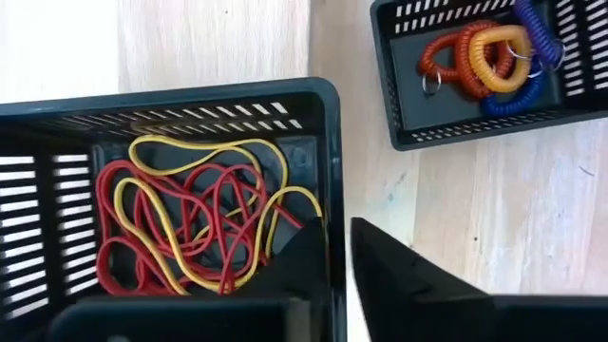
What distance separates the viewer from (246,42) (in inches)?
6.13

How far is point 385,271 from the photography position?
0.232 ft

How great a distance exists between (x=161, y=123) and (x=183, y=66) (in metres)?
0.05

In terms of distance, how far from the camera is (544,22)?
0.25m

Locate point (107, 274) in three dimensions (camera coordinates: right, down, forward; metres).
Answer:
(-0.117, 0.059, 0.179)

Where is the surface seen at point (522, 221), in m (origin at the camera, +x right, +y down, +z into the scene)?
(0.190, 0.042, 0.268)

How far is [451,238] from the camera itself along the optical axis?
0.28 metres

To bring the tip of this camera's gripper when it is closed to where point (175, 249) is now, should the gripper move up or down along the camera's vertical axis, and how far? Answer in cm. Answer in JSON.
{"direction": "down", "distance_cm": 2.0}

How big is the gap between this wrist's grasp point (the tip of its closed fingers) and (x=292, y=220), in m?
0.05

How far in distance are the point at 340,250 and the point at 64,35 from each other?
7.99 inches

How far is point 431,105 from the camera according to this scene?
27.6 centimetres

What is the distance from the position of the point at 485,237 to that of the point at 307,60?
0.766 feet

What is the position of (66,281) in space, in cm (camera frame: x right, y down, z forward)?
(-13.2, 5.9, 16.7)

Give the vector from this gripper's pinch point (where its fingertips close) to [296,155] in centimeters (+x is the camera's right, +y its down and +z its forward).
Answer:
(-1.5, -2.9, 4.6)

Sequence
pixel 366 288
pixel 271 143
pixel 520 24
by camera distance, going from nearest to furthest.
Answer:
pixel 366 288
pixel 271 143
pixel 520 24

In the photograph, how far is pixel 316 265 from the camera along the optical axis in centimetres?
7.1

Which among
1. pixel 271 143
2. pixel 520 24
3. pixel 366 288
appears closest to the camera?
pixel 366 288

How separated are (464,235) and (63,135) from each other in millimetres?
306

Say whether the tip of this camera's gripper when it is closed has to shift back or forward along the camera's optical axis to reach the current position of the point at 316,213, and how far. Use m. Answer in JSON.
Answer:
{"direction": "forward", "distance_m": 0.044}

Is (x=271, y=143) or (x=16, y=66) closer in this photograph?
(x=271, y=143)

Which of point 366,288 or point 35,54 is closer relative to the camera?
point 366,288

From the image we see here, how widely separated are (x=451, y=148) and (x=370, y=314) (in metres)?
0.23

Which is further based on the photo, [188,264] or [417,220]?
[417,220]

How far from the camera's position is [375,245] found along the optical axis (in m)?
0.08

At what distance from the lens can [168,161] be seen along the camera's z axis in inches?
6.60

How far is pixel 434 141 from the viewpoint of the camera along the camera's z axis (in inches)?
8.79

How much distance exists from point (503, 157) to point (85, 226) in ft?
1.04
